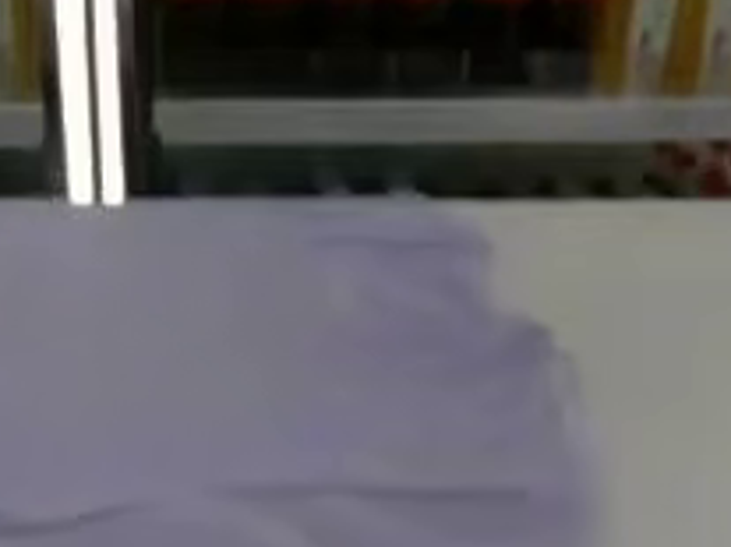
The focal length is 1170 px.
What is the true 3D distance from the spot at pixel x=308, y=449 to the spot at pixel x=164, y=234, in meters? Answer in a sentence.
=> The spot at pixel x=164, y=234 lies at a distance from the spot at pixel x=308, y=449 of about 0.21 m.
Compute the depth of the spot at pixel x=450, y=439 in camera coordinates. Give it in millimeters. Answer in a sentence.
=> From where the picture was taken, the spot at pixel x=450, y=439 is about 391 mm away.
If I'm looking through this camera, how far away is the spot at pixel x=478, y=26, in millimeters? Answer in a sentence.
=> The spot at pixel x=478, y=26 is at a depth of 1162 mm.
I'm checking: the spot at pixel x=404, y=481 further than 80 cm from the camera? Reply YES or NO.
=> NO
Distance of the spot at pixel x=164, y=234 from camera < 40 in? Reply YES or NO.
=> YES
